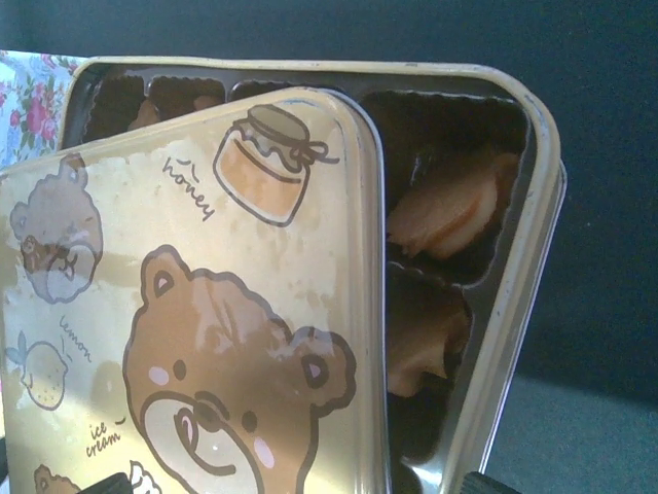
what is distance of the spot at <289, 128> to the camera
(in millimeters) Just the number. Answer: 102
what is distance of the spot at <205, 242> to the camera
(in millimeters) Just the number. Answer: 118
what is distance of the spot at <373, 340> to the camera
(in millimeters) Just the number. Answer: 95
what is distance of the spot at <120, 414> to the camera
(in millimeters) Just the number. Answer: 143
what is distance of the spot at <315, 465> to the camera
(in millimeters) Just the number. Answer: 103
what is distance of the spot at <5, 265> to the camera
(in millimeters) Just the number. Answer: 179
